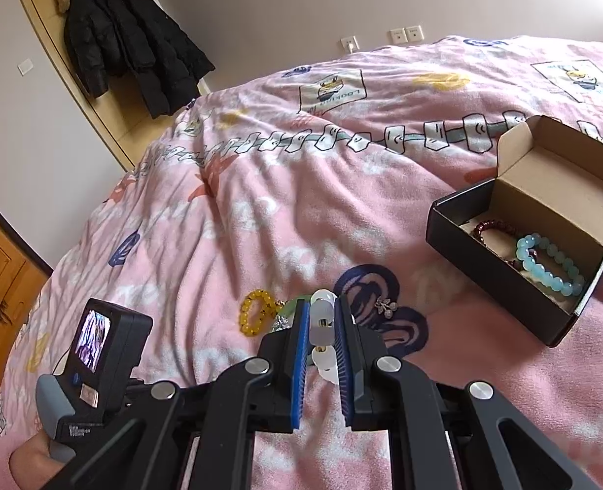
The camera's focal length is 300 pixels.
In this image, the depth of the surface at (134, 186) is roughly 32.5 in.
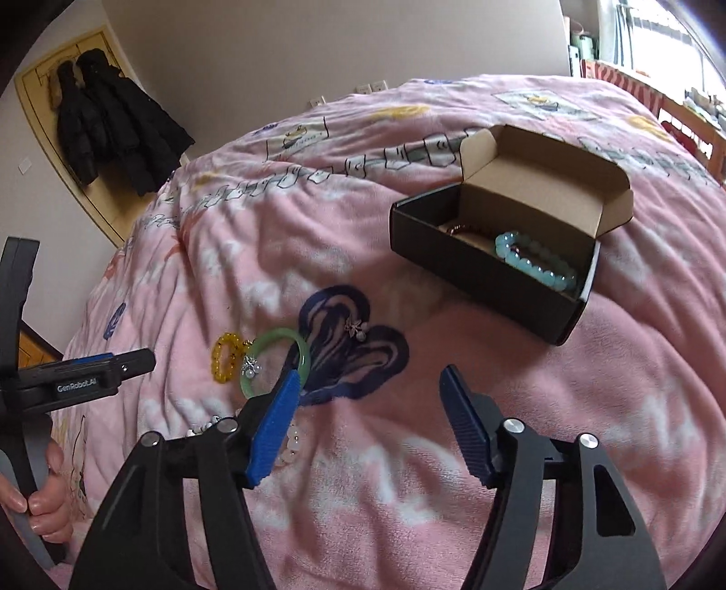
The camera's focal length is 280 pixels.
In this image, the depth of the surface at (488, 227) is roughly 9.5 in.
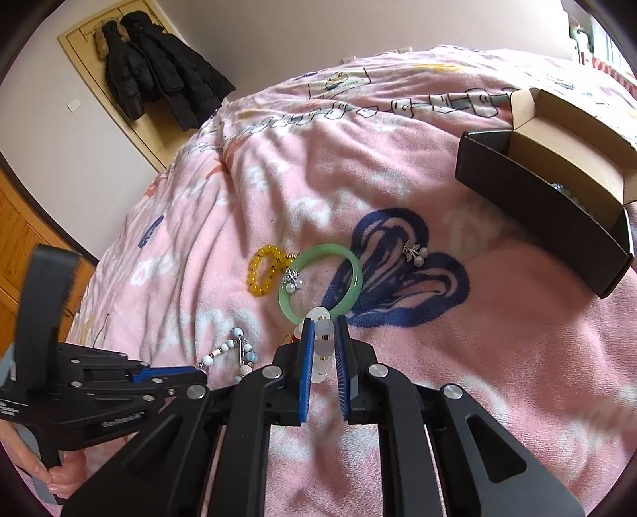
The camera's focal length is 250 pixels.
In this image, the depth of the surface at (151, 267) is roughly 13.0 in.
